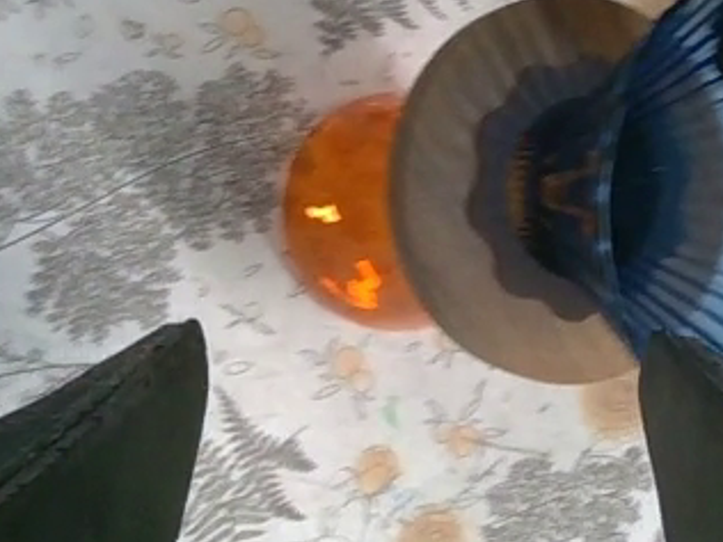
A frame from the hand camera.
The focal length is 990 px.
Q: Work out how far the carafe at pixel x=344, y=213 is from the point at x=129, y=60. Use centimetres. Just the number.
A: 9.2
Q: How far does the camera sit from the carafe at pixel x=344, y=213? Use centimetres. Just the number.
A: 35.1
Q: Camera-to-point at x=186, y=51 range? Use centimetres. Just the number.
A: 35.3
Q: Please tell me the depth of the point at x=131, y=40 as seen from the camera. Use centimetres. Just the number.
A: 34.6
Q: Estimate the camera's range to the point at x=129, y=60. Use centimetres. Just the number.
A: 34.7
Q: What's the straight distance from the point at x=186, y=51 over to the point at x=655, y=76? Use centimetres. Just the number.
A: 18.8
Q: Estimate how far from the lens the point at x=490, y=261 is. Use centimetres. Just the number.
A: 23.8
